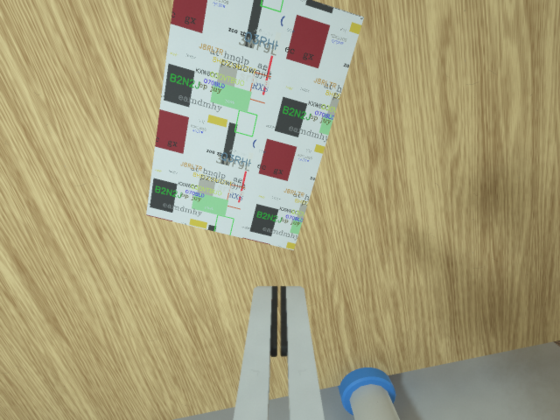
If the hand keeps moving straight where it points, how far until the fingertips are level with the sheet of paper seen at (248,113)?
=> Looks like 26.0 cm.
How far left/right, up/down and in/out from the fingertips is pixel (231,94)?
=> The move is 5.8 cm to the left, 4.1 cm up and 26.5 cm forward.
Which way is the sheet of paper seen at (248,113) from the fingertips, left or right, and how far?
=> Around 3.8 cm to the left.
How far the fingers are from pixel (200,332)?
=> Around 36.3 cm to pixel (200,332).
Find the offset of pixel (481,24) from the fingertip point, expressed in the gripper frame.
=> Go 23.4 cm to the right, 11.1 cm up and 28.8 cm forward.
